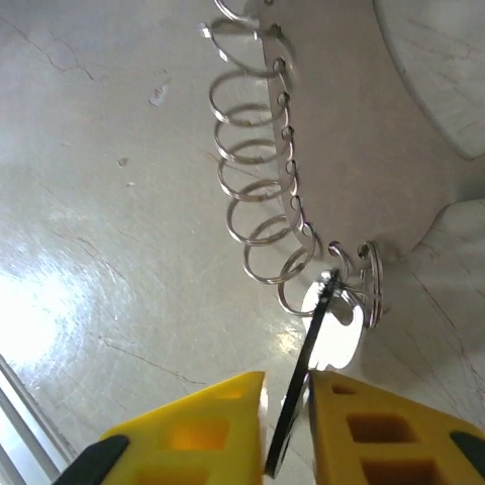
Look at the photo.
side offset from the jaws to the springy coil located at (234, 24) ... 1.6 centimeters to the left
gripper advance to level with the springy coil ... 7.5 centimeters
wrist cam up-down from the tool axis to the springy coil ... 8.0 centimeters up
